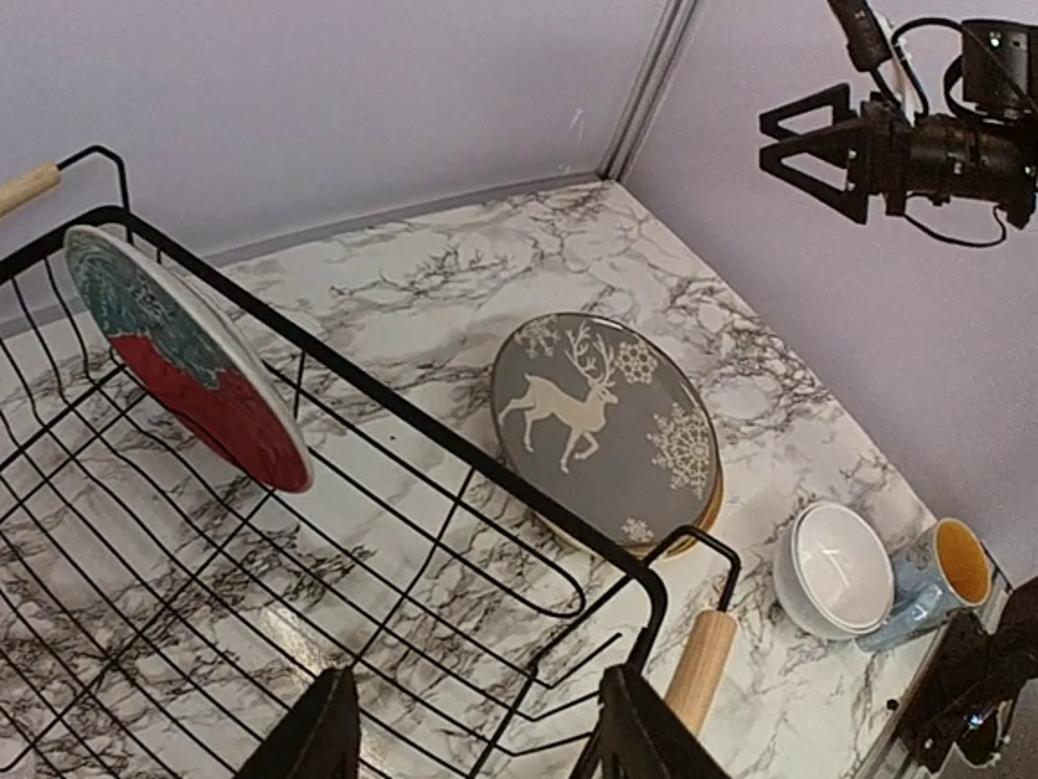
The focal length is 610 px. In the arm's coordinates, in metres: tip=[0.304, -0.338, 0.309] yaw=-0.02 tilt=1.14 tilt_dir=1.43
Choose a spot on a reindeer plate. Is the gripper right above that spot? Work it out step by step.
Reindeer plate: pixel (599, 420)
Spot straight below the gripper: (361, 776)
Offset right in the image ≈ 0.171 m
Offset up in the image ≈ 0.273 m
Image right, in the arm's axes = (cos(yaw), sin(yaw)) = (cos(-0.02), sin(-0.02)) = (1.000, -0.020)
Image up, in the arm's axes = (-sin(yaw), cos(yaw)) = (0.020, 1.000)
Move = offset right × image right + offset up × image up = 0.171 × (1.000, -0.020) + 0.273 × (0.020, 1.000) = (0.176, 0.270) m
Target = tip + move = (0.304, -0.338) + (0.176, 0.270) = (0.480, -0.068) m
Length of the move = √(0.176² + 0.270²) = 0.322 m
Lined up (within 0.02 m)? 0.322 ≥ 0.02, so no
